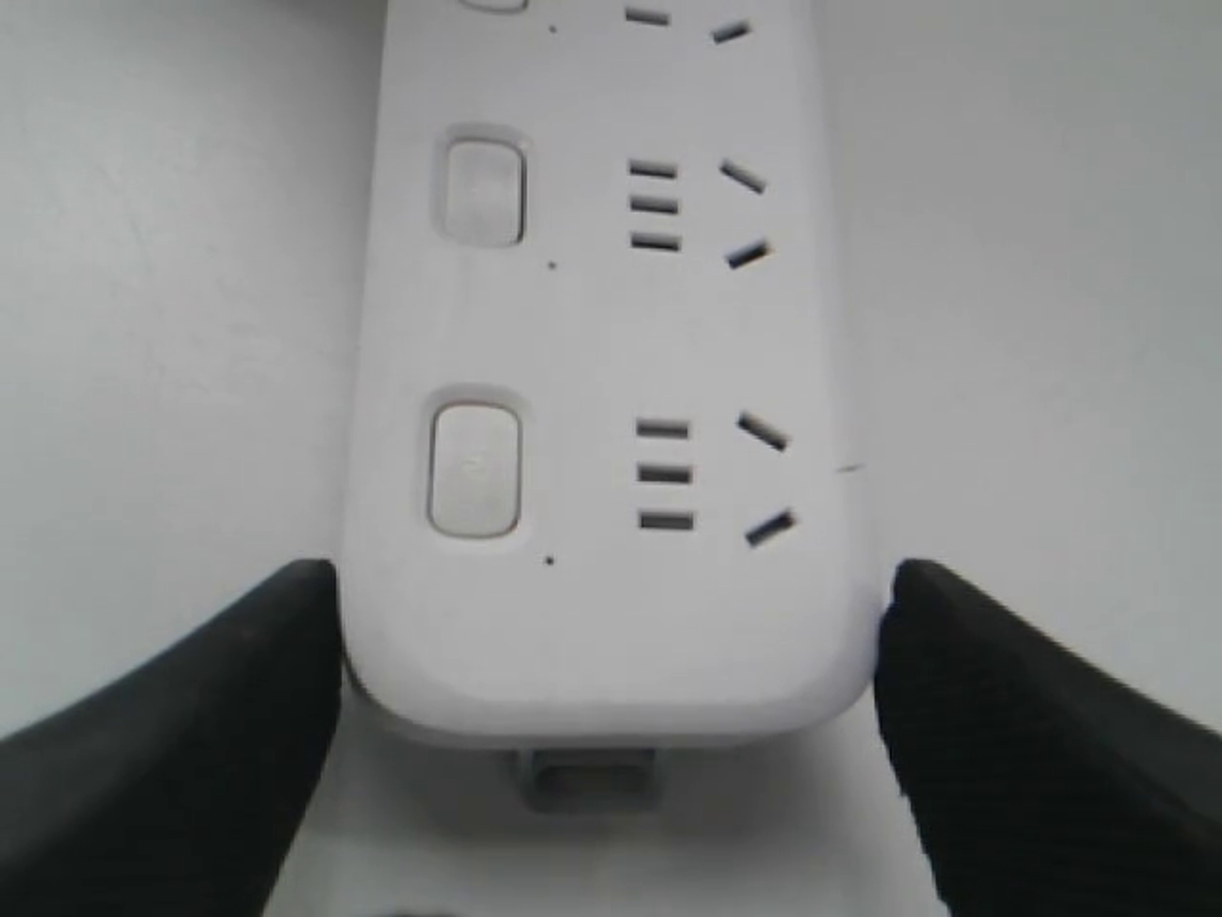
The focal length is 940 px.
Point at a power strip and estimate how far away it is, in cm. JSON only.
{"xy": [611, 612], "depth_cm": 10.3}
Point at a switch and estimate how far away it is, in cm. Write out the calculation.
Pixel: (474, 465)
Endpoints: (475, 404), (475, 537)
Apparent size = 537 - 404 = 133 px
Physical size ≈ 1.6 cm
Distance from the camera = focal length × physical size / apparent size = 940 × 1.6 / 133 = 11.3 cm
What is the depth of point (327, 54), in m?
0.17
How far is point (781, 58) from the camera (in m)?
0.13
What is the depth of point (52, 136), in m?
0.15
